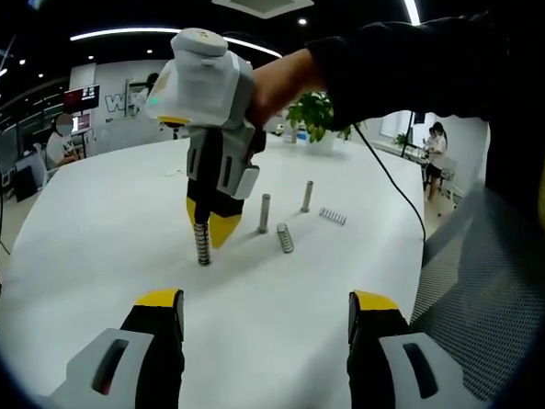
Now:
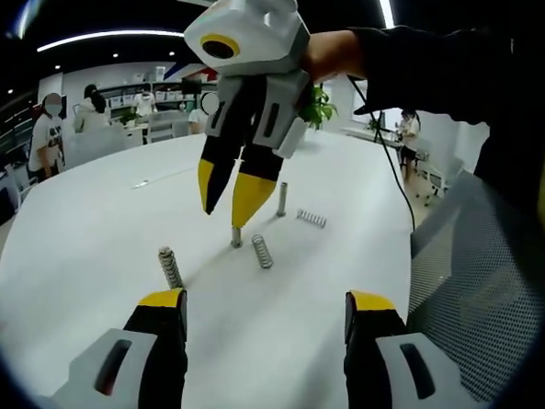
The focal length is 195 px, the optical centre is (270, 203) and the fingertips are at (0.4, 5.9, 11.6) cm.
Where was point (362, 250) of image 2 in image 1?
[376, 250]
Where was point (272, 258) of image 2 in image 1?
[294, 245]
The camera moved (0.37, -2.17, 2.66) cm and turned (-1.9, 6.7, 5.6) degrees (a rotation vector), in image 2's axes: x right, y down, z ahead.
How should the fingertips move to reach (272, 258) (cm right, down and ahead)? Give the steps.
Same point in image 1: (294, 245)
Lens distortion: small
Corrected for the turn = (294, 245) rotated by (1.9, -6.7, -5.6) degrees = (275, 237)
Shift in y = 237 - 258 = -21 px
Pixels from centre = 237 - 203 = 34 px
Depth = (focal length * move down - pixels from centre * move ahead) / shift = (195 * (-2.17) - 34 * 2.66) / (-21) = (-423.15 - 90.44) / (-21) = -513.59 / (-21) = 24.5 cm
Right of the camera ≈ 0.3 cm
Down from the camera ≈ 7.1 cm
From the fingertips = (right, down, depth) - fingertips = (0.3, 7.1, 24.5) - (0.4, 5.9, 11.6) = (-0.1, 1.2, 12.9) cm
If I closed now, would that point be between the fingertips? no
